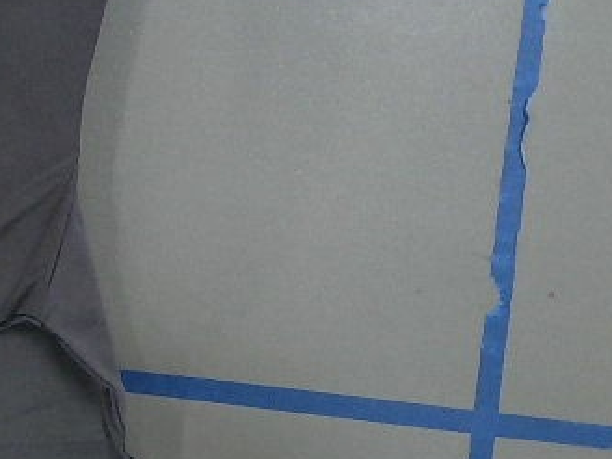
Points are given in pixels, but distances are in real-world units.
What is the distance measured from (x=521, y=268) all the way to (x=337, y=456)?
0.359 ft

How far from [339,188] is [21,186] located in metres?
0.134

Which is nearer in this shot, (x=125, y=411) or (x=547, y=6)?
(x=125, y=411)

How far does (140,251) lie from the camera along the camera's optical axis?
358 millimetres

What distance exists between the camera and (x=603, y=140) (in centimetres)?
37.6

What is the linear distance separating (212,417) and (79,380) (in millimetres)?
59

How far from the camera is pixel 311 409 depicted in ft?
1.193

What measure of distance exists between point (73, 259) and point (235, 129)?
87 millimetres

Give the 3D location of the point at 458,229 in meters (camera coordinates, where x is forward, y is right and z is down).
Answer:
(0.370, 0.063, 0.000)

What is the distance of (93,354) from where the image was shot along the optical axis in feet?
1.126

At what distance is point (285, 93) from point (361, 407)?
136mm

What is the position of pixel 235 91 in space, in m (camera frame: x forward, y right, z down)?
(0.363, -0.030, -0.058)

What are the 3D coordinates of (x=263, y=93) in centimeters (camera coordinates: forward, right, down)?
(36.4, -1.8, -5.7)

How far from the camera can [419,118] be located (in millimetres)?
369

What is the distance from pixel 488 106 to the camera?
0.372 metres

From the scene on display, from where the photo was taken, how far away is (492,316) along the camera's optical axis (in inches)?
14.59

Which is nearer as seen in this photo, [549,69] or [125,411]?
[125,411]

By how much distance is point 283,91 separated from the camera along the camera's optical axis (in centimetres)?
36.5

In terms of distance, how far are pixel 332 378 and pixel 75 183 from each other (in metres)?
0.136

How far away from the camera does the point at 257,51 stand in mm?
364
